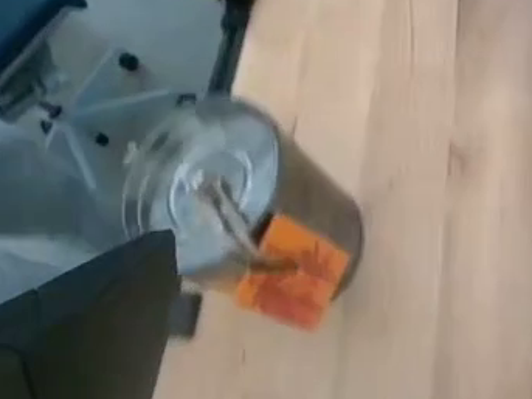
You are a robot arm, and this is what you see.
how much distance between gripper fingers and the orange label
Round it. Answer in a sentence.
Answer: From the fingertips, the distance to the orange label comes to 9 centimetres.
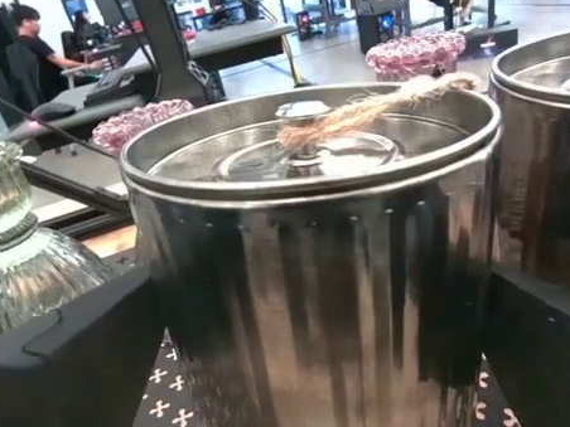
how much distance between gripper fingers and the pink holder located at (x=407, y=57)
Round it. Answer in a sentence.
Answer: From the fingertips, the distance to the pink holder located at (x=407, y=57) comes to 10 centimetres.
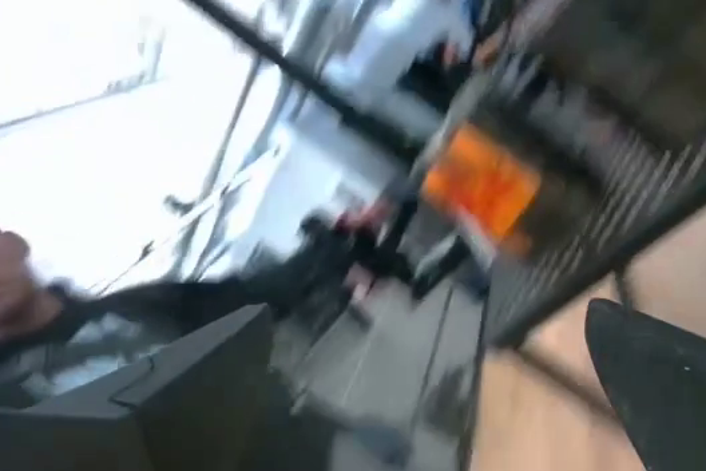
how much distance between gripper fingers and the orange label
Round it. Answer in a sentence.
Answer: From the fingertips, the distance to the orange label comes to 14 centimetres.
